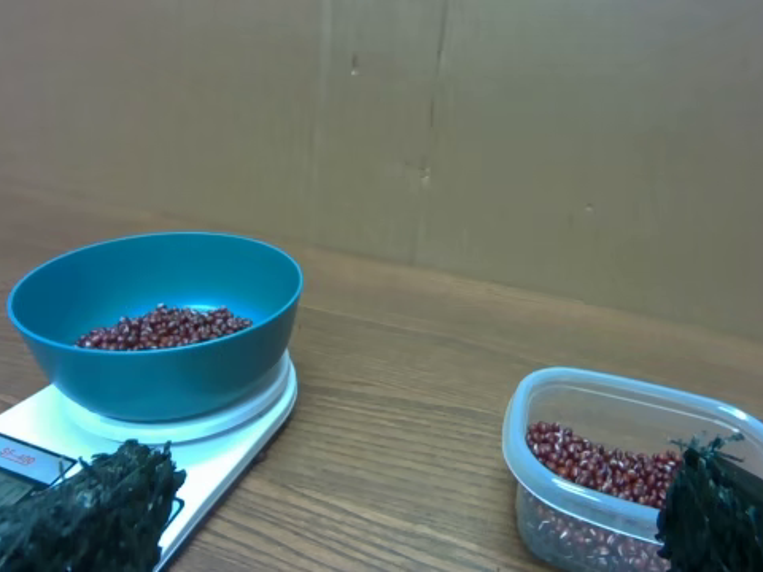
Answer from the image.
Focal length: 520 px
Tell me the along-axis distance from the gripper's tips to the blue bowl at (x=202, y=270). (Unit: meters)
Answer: ~0.300 meters.
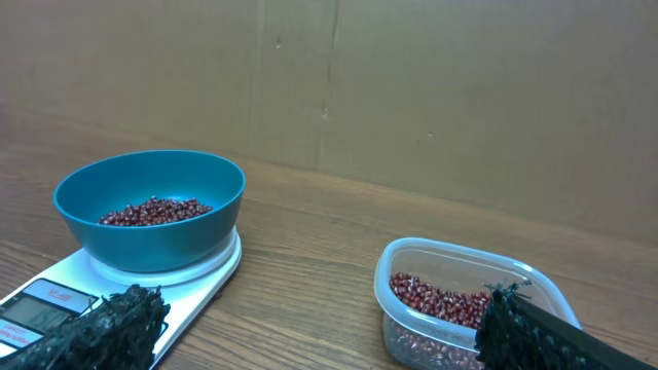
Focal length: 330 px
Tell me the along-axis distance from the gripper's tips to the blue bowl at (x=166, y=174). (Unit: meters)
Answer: ~0.296 meters.
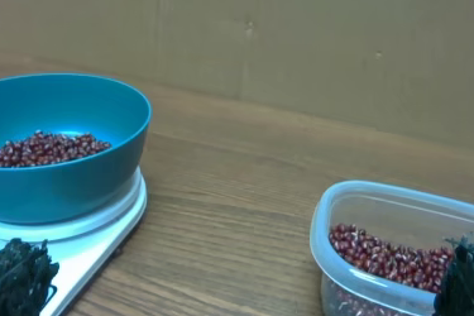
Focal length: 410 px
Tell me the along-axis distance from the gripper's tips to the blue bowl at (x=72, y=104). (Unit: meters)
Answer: ~0.300 meters.
